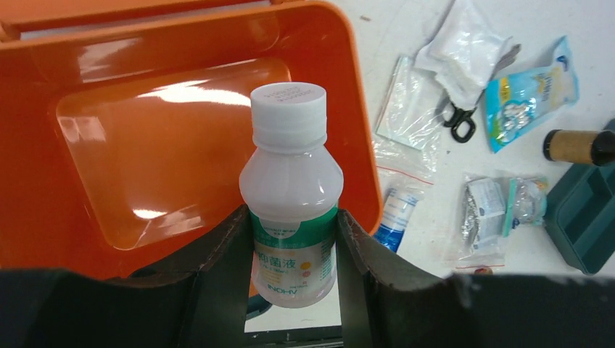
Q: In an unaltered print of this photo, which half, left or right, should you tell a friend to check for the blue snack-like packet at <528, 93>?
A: Right
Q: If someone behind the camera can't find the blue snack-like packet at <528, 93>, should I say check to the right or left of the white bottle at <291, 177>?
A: Right
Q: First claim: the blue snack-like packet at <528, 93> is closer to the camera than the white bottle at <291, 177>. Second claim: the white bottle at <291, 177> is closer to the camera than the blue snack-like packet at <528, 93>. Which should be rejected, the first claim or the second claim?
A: The first claim
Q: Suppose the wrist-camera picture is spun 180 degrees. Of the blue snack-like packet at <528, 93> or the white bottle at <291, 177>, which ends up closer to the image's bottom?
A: The blue snack-like packet
